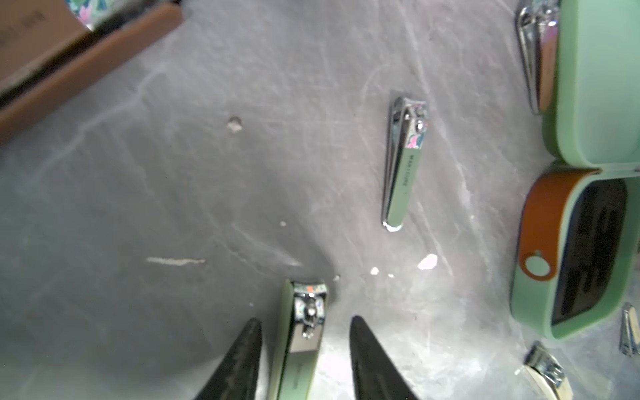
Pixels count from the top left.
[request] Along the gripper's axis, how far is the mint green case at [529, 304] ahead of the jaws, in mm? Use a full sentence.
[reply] The mint green case at [529, 304] lies ahead of the gripper tips, along the gripper axis, by 40mm.
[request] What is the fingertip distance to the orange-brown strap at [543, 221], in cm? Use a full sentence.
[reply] From the end effector fingertips to the orange-brown strap at [543, 221] it is 16cm.
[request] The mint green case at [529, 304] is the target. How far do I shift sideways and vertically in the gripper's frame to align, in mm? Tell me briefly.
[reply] It's 146mm to the right and 35mm down.
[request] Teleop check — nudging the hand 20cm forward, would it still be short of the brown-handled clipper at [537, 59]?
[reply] No
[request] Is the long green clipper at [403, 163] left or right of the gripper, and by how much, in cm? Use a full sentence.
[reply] The lateral move that lines the hand up with the long green clipper at [403, 163] is 4cm to the right.
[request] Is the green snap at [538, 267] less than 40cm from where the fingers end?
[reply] Yes
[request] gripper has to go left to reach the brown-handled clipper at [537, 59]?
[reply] No
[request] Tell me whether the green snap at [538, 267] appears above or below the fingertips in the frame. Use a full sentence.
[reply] The green snap at [538, 267] appears above the fingertips in the frame.
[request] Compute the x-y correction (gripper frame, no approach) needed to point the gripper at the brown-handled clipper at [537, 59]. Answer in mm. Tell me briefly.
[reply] It's 129mm to the right and 98mm up.
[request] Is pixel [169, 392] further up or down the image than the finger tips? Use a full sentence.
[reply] Pixel [169, 392] is further down in the image.
